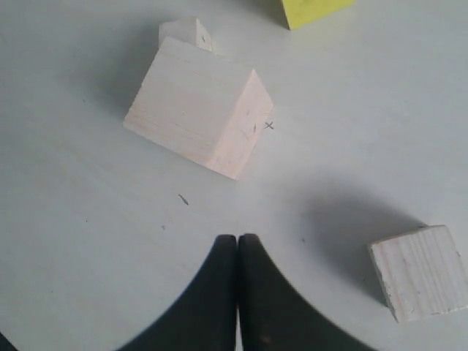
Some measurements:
The gripper stays where it is. In which sideways direction in the picture should the small cube @ (418, 263) be moved to line up with it?
Left

Toward which side of the picture must the yellow cube @ (301, 11) be pushed to come into line with the gripper?
Left

quick one: in the image, would the small cube @ (418, 263) go down or up to get to the yellow cube @ (301, 11)?
Up

